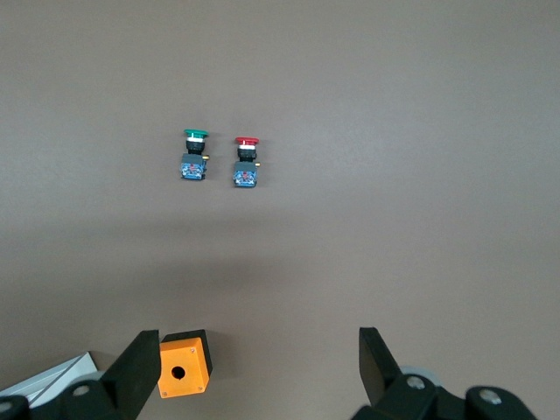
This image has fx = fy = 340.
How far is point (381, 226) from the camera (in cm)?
57.0
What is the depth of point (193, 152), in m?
0.54
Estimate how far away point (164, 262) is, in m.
0.58
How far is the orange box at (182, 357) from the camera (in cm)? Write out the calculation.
True size ≈ 9.6 cm
Endpoints: (179, 333), (187, 394)
Size in the image = sqrt((187 - 179)^2 + (394 - 333)^2) = 62 px
Distance from the camera = focal length * true size / size in the image = 340 * 9.6 / 62 = 52.6 cm
